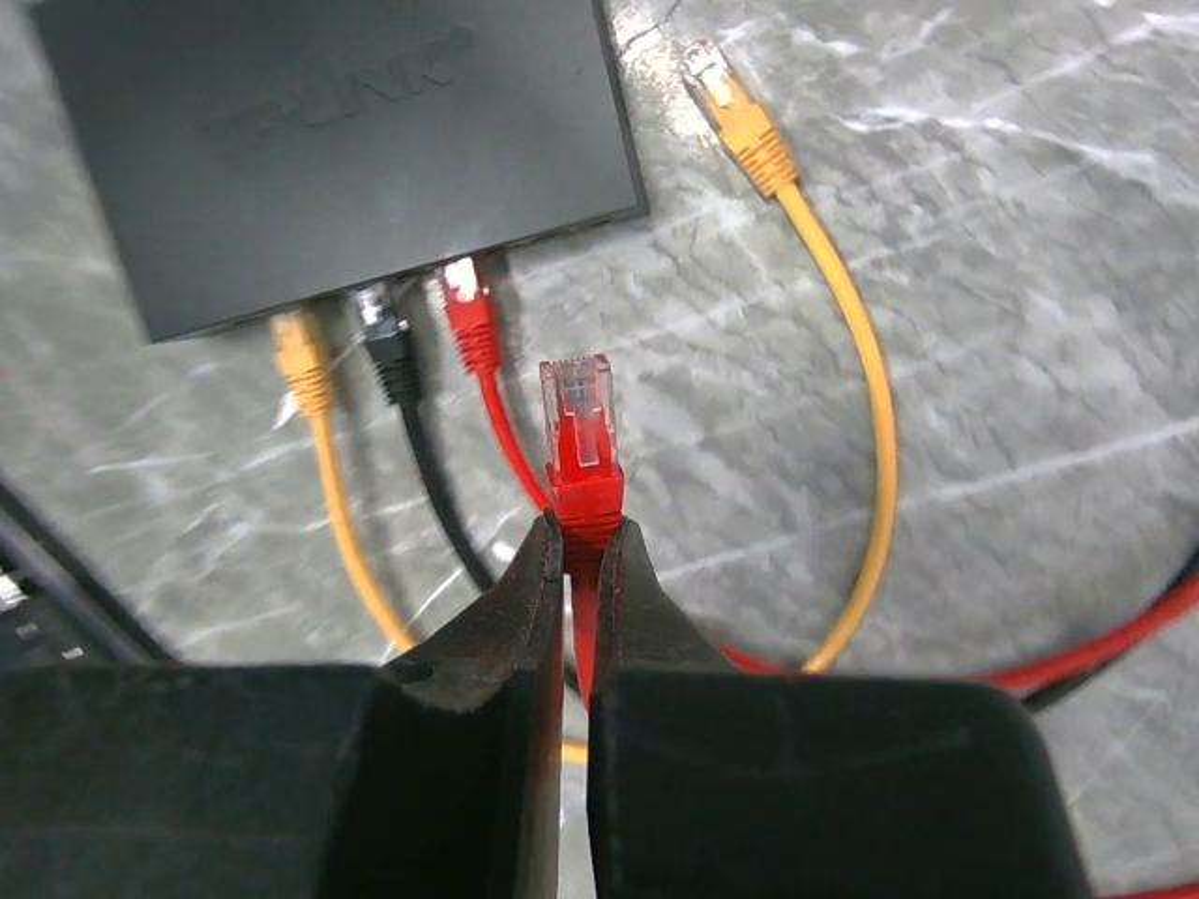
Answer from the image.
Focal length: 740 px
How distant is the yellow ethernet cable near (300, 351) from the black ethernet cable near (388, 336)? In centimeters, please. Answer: 2.9 centimetres.
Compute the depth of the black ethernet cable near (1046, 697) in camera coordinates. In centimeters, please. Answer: 22.6 centimetres.
